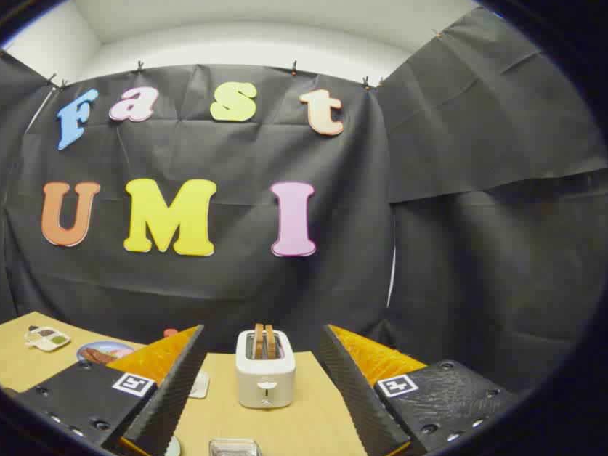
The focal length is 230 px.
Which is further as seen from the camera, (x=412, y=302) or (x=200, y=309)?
(x=412, y=302)

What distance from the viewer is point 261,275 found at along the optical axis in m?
0.786

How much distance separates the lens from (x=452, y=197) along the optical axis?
639mm

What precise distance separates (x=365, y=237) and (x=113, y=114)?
3.852ft

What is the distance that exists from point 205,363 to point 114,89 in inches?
51.22

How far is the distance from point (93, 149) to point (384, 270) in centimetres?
130.0

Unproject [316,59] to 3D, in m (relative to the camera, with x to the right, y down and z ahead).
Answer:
(0.106, -0.950, 0.864)

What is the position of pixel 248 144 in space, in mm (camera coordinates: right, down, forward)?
(-199, -357, 798)

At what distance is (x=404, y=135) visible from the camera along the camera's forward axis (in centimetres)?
82.9

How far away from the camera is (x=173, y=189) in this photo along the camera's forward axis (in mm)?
706

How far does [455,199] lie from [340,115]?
2.033 feet

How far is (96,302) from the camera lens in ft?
1.870

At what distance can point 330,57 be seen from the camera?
88.6 cm

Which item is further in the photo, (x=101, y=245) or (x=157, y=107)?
(x=157, y=107)

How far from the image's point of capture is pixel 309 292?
0.847 metres

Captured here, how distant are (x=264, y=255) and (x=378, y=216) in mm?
471

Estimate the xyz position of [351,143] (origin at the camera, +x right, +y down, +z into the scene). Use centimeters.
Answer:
(20.7, -39.4, 89.2)

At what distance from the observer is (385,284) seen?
2.910 feet

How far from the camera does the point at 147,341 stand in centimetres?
62.6

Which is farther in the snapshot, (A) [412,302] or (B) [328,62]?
(B) [328,62]

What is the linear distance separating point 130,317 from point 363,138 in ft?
4.090
